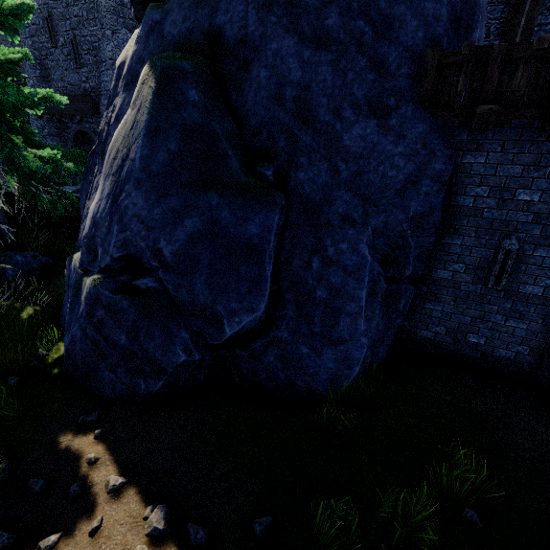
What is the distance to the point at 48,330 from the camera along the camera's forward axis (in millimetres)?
7846

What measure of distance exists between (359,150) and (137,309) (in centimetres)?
485

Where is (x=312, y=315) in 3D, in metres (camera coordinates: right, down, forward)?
(0.70, 0.76, 5.68)

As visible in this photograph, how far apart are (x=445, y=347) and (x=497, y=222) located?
289cm

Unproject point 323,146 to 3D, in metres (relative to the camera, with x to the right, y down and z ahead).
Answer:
(0.86, -2.31, 5.51)

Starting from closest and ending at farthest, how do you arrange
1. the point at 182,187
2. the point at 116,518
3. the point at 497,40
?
the point at 116,518 → the point at 182,187 → the point at 497,40

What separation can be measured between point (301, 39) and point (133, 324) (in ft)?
19.6

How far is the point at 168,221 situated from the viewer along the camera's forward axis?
531 cm

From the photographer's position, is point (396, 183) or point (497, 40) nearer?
point (396, 183)

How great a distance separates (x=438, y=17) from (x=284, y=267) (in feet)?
16.5

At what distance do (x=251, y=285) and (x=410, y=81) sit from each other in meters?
4.50

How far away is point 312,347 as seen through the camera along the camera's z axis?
5.72 m

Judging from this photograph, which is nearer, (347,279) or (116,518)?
(116,518)

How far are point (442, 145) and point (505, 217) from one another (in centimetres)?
173

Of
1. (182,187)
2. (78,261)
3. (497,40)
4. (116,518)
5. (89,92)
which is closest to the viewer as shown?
(116,518)

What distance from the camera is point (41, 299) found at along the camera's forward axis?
29.8ft

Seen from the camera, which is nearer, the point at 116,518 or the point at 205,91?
the point at 116,518

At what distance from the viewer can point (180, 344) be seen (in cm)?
537

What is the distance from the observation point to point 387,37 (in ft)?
17.4

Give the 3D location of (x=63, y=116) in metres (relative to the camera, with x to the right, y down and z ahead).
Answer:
(-16.95, -12.69, 24.51)

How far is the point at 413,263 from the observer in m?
6.13

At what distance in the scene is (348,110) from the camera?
5.41 metres

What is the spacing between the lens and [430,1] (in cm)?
527
